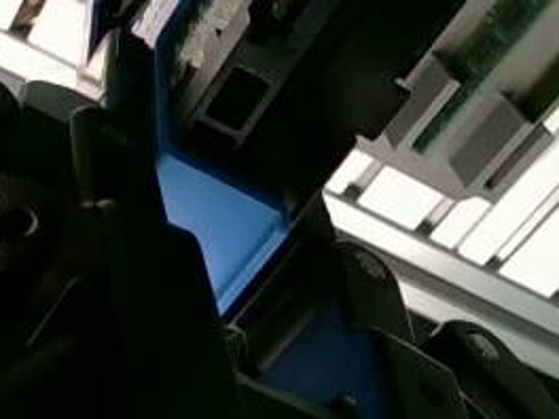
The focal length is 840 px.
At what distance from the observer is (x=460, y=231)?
398mm

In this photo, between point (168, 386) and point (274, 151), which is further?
point (274, 151)

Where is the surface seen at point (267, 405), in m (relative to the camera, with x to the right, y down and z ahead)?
(-0.001, 0.021, 0.092)

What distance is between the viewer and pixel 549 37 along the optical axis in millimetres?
342

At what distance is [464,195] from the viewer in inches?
14.86

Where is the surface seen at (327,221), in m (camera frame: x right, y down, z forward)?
(0.007, 0.002, 0.137)

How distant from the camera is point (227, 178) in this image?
12.5 cm

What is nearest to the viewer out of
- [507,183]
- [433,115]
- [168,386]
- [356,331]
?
[168,386]

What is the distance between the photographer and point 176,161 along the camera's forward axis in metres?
0.120

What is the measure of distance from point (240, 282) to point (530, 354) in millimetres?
341

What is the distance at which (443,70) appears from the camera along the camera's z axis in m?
0.328

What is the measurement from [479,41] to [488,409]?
23.3cm

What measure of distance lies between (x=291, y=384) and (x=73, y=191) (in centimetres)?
4.1

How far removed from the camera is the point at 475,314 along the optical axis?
42.5 cm

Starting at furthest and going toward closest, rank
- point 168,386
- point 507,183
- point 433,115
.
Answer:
point 507,183
point 433,115
point 168,386

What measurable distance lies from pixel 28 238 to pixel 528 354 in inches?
14.80

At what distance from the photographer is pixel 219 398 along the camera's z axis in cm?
7.9

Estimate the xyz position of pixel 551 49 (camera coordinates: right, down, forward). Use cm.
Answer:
(10.3, -6.2, 34.5)

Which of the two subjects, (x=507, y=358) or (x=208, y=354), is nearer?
(x=208, y=354)

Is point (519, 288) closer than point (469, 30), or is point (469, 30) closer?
point (469, 30)

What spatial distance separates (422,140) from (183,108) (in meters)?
0.219

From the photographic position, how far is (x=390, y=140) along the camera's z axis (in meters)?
0.339

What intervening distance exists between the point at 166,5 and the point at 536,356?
0.340m
